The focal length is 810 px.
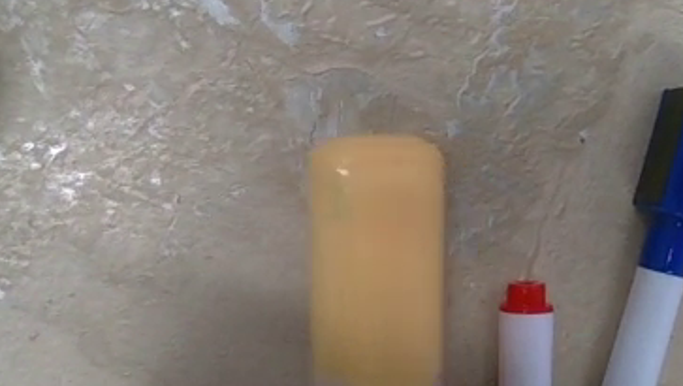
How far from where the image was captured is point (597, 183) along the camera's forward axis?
15.2 cm

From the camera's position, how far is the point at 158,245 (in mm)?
148

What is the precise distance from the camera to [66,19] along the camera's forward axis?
0.15 m

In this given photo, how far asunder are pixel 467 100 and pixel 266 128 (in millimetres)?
37

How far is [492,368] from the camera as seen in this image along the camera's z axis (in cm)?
15.2

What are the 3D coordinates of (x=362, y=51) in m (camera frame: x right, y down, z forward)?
(0.004, -0.025, 0.149)

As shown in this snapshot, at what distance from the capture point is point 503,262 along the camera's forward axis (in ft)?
0.50

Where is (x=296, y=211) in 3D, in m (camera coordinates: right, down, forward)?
(-0.008, 0.004, 0.149)

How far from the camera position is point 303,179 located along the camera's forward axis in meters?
0.15

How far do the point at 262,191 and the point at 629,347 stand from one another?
73 mm

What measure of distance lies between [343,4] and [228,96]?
2.6cm

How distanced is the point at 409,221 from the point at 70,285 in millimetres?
63

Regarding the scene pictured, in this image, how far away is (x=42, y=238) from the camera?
0.15 metres

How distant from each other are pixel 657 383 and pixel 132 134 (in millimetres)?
110

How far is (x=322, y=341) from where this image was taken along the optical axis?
0.14 metres

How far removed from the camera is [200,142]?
0.485 ft

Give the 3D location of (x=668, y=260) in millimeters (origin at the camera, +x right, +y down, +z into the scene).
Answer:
(59, 12, 143)

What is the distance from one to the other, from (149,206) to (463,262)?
59mm
